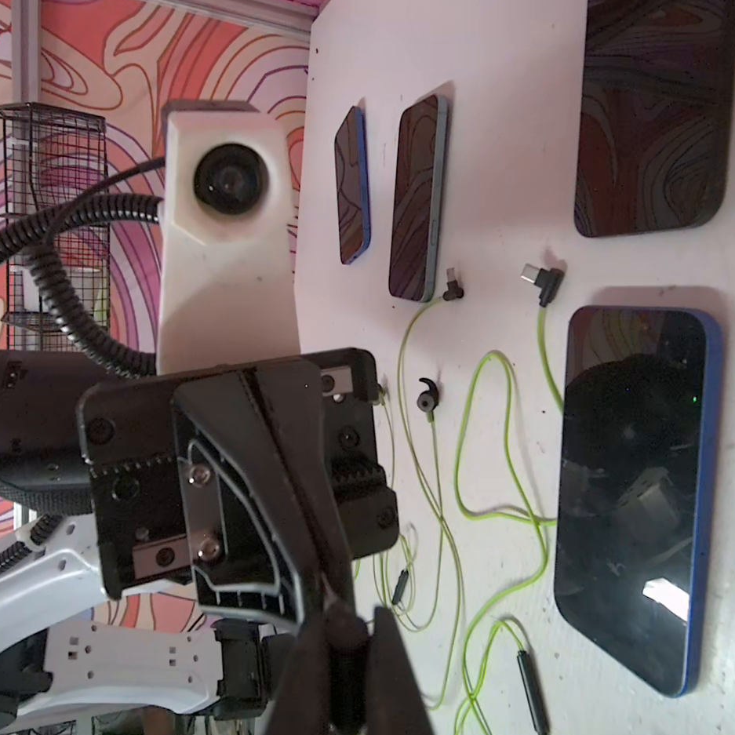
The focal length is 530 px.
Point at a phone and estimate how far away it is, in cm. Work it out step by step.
Location: (643, 356)
Edges: (623, 664), (647, 308)
Size in the image = √((647 − 623)² + (664 − 308)²) = 357 px
Physical size ≈ 15.2 cm
Depth = focal length × physical size ÷ size in the image = 530 × 15.2 ÷ 357 = 22.6 cm
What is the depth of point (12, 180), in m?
0.687
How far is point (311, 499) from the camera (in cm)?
12.2
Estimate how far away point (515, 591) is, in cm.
31.7
